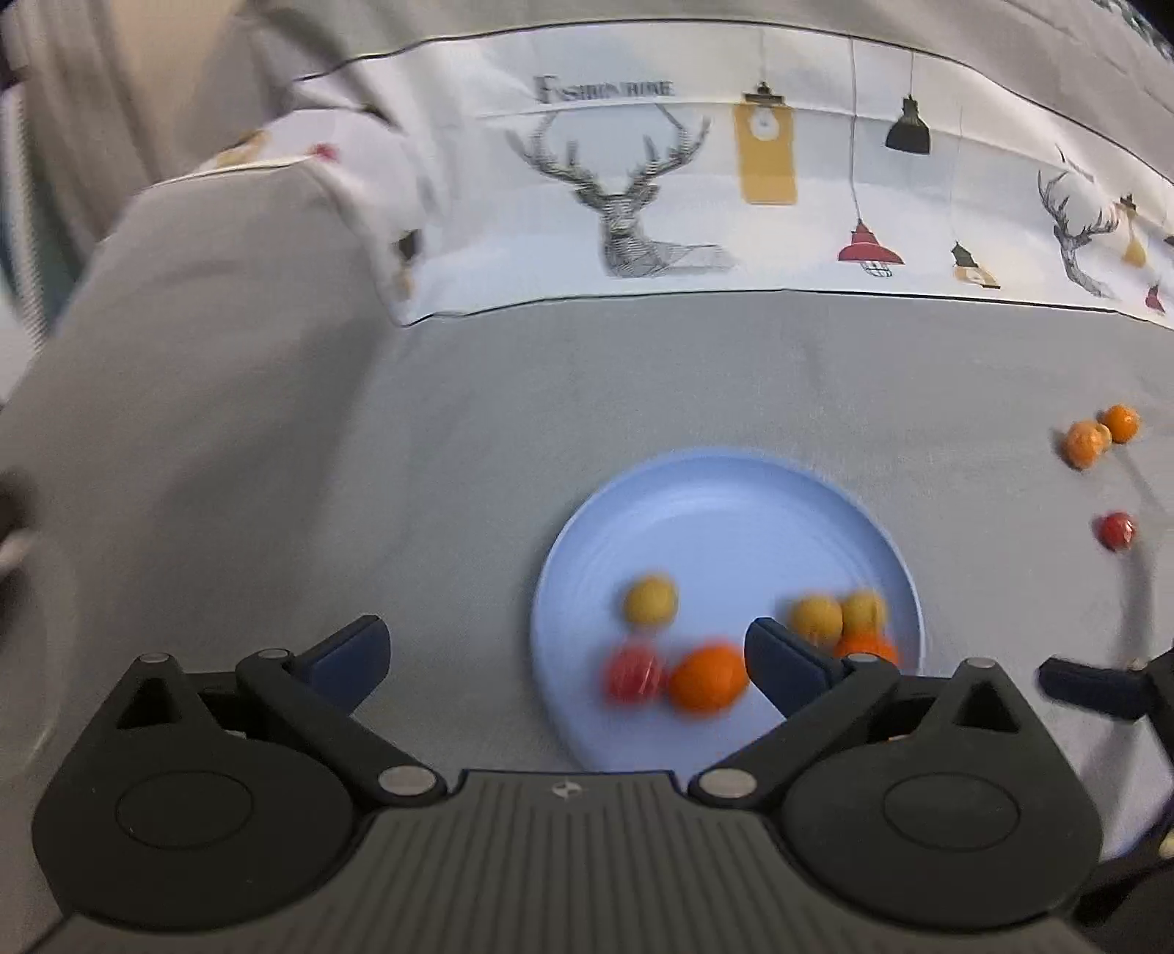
depth to the small orange near column 706, row 680 ... 23 centimetres.
the blue plate or the red fruit near column 633, row 680 farther away ... The blue plate.
width of the red fruit near column 633, row 680 in scene ... 3 centimetres.
the yellow-green round fruit near column 650, row 604 observed depth ... 26 centimetres.
true width of the yellow-green round fruit near column 650, row 604 ... 3 centimetres.
